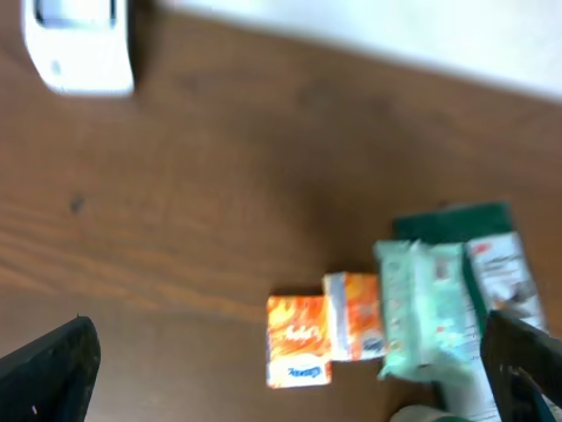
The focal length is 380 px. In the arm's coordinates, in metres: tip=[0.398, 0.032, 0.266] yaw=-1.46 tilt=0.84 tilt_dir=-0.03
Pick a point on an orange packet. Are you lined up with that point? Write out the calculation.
Orange packet: at (299, 368)
Where the gripper would land if lowered vertically: (236, 364)
Gap right in the image ~ 0.051 m
Gap up in the image ~ -0.003 m
Image right, in the arm's axes = (cos(yaw), sin(yaw)) = (cos(-1.46), sin(-1.46)) = (0.111, -0.994)
Image up, in the arm's axes = (-sin(yaw), cos(yaw)) = (0.994, 0.111)
Move = gap right * image right + gap up * image up = 0.051 * (0.111, -0.994) + (-0.003) * (0.994, 0.111) = (0.003, -0.051) m
Target = tip + move = (0.398, 0.032) + (0.003, -0.051) = (0.401, -0.019) m
Distance to move = sqrt(0.003**2 + (-0.051)**2) = 0.051 m
Lined up (within 0.02 m)? 0.051 >= 0.02, so no
